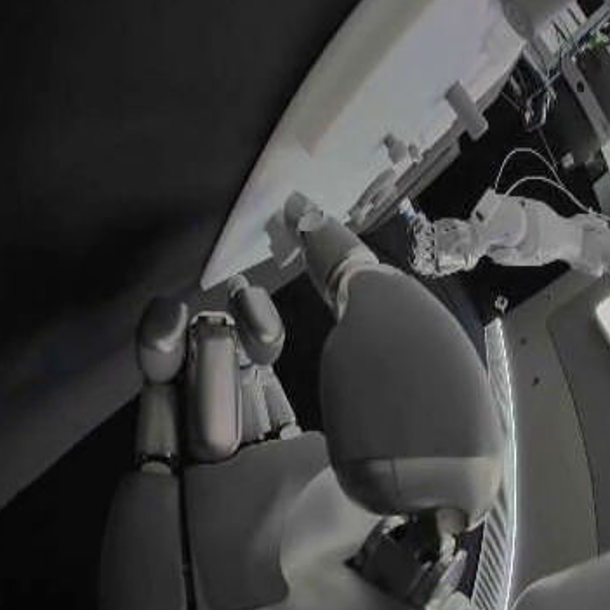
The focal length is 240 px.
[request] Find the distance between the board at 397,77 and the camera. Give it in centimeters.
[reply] Its depth is about 7.8 cm.
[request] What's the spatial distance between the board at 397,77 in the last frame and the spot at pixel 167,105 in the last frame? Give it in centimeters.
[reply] That's roughly 9.0 cm.
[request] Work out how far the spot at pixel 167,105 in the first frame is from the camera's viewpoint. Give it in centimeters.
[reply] 5.2 cm or so.
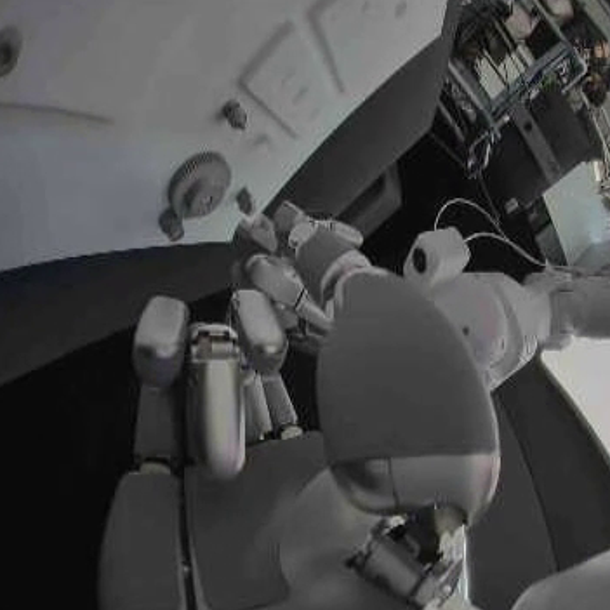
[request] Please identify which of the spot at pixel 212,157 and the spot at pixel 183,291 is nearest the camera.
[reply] The spot at pixel 212,157 is nearer the lens.
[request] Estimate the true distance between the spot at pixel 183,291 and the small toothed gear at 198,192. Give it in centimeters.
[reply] Somewhere around 23.1 cm.
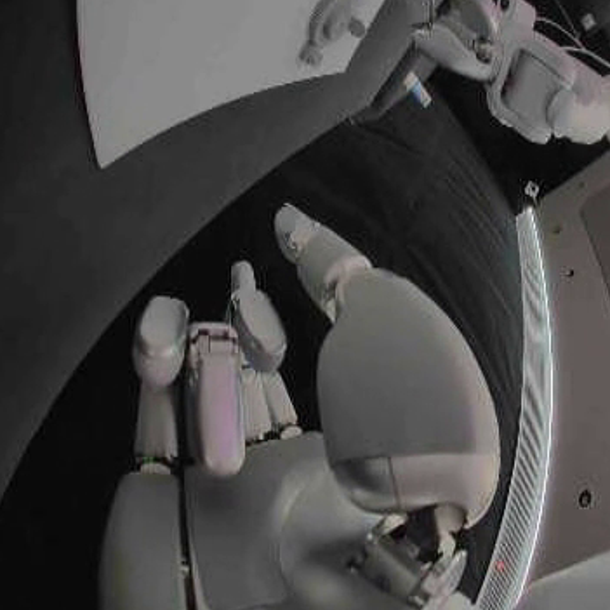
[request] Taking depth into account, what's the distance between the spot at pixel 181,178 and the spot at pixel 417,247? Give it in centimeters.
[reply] roughly 100.2 cm
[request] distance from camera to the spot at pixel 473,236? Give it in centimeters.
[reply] Roughly 124.3 cm.
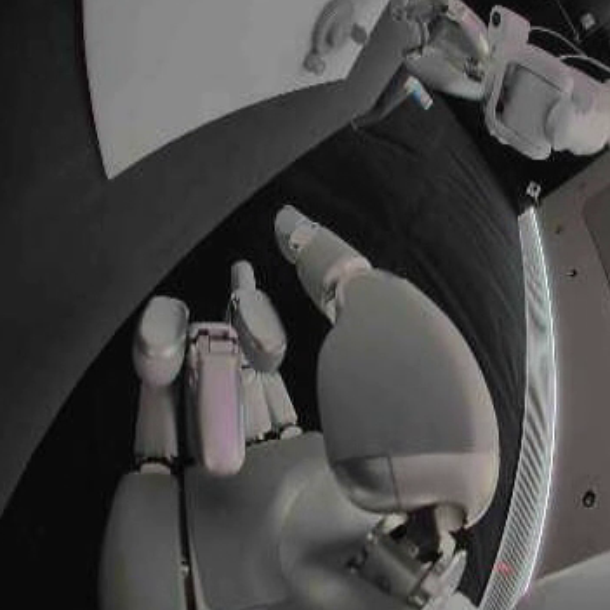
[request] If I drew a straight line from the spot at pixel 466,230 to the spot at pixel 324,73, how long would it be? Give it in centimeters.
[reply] Close to 137.1 cm.
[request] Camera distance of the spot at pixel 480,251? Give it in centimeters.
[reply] I'd say 122.1 cm.
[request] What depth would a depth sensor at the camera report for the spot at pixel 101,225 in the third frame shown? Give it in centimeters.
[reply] About 14.6 cm.
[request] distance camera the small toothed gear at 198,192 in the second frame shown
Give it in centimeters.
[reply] About 17.5 cm from the camera.
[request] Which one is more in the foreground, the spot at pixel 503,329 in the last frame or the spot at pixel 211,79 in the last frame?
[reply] The spot at pixel 211,79 in the last frame, I think.
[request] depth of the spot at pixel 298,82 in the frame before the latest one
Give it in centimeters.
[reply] It's about 26.0 cm away.
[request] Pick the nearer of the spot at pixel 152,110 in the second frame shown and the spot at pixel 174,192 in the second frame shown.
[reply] The spot at pixel 152,110 in the second frame shown is nearer.
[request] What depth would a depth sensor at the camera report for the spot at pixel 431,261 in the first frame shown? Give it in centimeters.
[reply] The spot at pixel 431,261 in the first frame shown sits about 37.8 cm away.
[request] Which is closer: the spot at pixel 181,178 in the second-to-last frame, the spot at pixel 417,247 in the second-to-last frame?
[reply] The spot at pixel 181,178 in the second-to-last frame is nearer the lens.
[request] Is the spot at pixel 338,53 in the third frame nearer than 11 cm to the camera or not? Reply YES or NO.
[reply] NO
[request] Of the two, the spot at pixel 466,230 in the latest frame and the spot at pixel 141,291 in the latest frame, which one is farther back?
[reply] That's the spot at pixel 466,230 in the latest frame.
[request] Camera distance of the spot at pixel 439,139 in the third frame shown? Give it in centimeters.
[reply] I'd say 150.4 cm.
